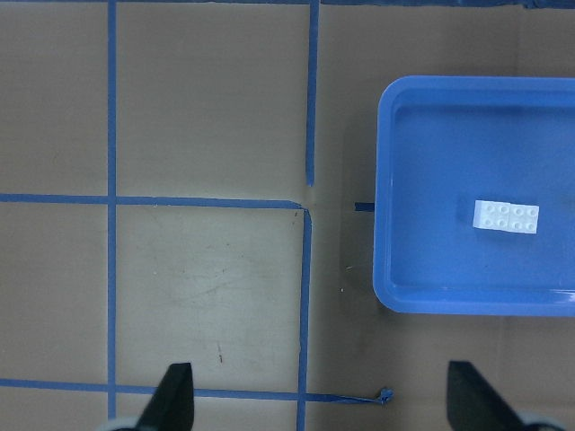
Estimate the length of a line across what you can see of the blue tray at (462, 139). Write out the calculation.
Real span ≈ 26.3 cm
Opposite edges: (473, 313), (477, 77)
Span in pixels = sqrt((477 - 473)^2 + (313 - 77)^2) = 236 px
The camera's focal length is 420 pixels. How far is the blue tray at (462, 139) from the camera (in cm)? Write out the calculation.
Distance = focal length * real span / span in pixels = 420 * 26.3 / 236 = 46.8 cm
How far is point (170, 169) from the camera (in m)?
0.51
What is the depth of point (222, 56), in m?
0.50
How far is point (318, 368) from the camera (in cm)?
51.8
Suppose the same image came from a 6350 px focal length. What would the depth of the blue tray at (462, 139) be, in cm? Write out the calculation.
Distance = focal length * real span / span in pixels = 6350 * 26.3 / 236 = 707.6 cm
